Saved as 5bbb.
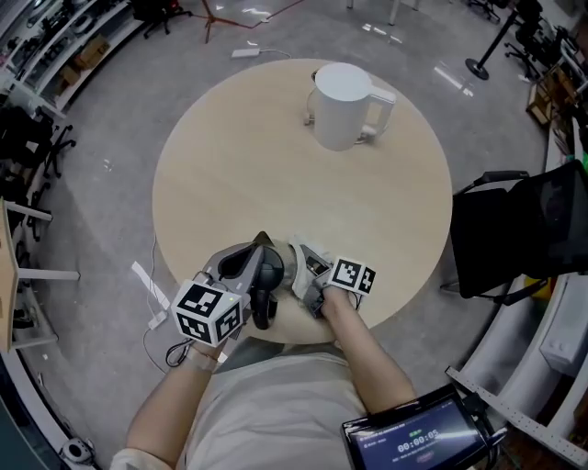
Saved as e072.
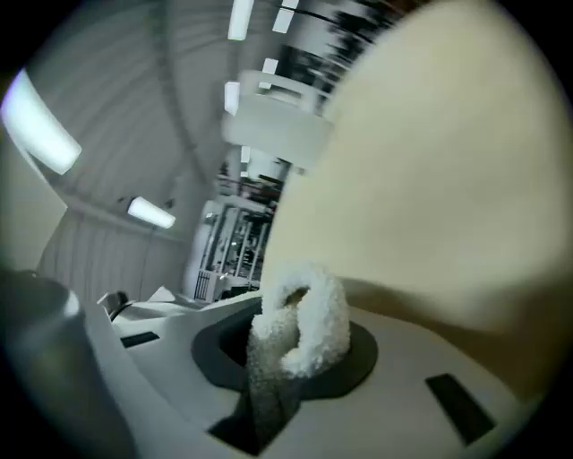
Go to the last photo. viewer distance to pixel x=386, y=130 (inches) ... 4.4
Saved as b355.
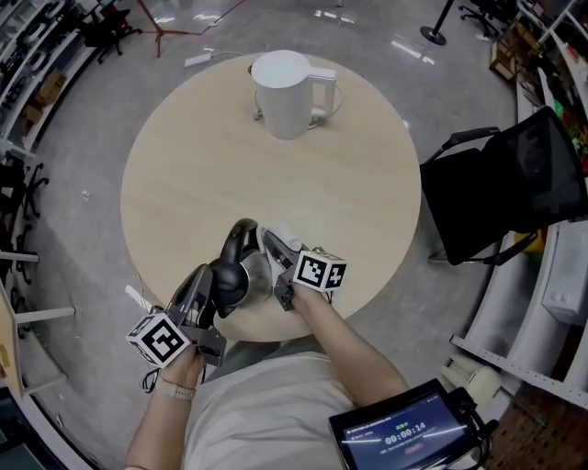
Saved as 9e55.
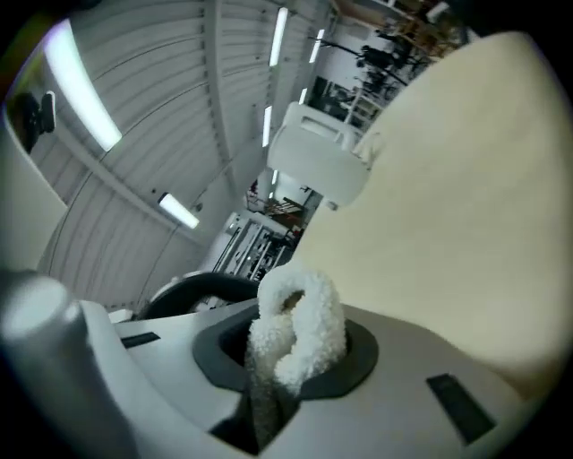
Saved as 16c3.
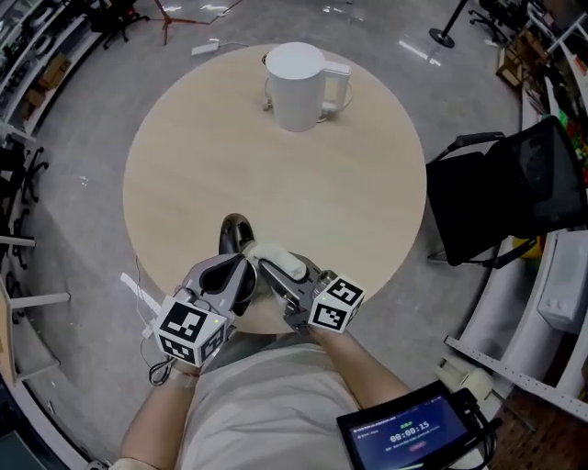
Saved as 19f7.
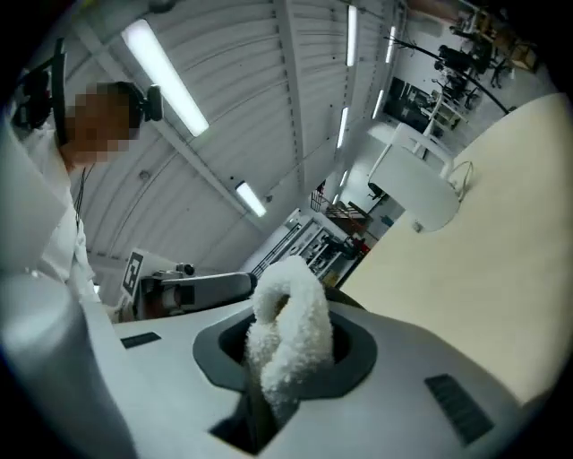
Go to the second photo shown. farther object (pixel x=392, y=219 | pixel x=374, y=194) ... pixel x=374, y=194
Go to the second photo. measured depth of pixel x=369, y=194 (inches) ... 5.0
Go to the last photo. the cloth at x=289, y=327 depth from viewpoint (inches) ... 2.3
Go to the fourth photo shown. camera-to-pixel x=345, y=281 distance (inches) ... 7.9
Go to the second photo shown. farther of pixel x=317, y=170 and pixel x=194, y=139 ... pixel x=194, y=139
